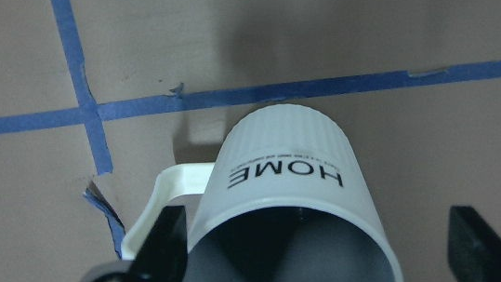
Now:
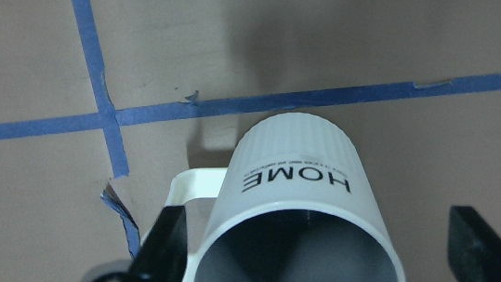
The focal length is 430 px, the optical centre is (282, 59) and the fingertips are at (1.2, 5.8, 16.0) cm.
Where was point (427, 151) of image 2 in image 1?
[422, 142]
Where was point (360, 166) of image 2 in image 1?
[353, 158]
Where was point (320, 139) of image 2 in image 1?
[311, 131]
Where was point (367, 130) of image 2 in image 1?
[360, 121]
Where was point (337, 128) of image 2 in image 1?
[329, 120]
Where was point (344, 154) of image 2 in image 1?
[336, 146]
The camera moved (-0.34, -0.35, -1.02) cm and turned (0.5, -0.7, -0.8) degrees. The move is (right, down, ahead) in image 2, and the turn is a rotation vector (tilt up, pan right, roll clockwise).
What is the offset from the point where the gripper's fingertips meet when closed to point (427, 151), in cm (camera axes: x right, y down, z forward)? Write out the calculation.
In image 1: (422, 142)
Lens distortion: small
Without the rotation = (422, 142) rotated by (-0.5, 0.7, 0.8) degrees = (427, 148)
Parallax in y = 148 − 151 = -3 px, too small to triangulate
Depth ≈ 25.5 cm
Right of the camera = (x − centre x) × depth ÷ focal length = (427 − 282) × 25.5 ÷ 430 = 8.6 cm
Down from the camera = (y − centre y) × depth ÷ focal length = (151 − 59) × 25.5 ÷ 430 = 5.5 cm
From the fingertips = (right, down, depth) − fingertips = (8.6, 5.5, 25.5) − (1.2, 5.8, 16.0) = (7.4, -0.3, 9.5) cm
Would closing now pinch that exact spot? no
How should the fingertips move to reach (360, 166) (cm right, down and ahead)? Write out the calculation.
In image 1: (353, 158)
Lens distortion: small
Without the rotation = (353, 158) rotated by (-0.5, 0.7, 0.8) degrees = (357, 163)
Parallax in x = 357 − 360 = -3 px, too small to triangulate
Depth ≈ 21.0 cm
Right of the camera = (x − centre x) × depth ÷ focal length = (360 − 282) × 21.0 ÷ 430 = 3.8 cm
Down from the camera = (y − centre y) × depth ÷ focal length = (166 − 59) × 21.0 ÷ 430 = 5.2 cm
From the fingertips = (right, down, depth) − fingertips = (3.8, 5.2, 21.0) − (1.2, 5.8, 16.0) = (2.6, -0.6, 5.0) cm
Would closing now pinch that exact spot? no
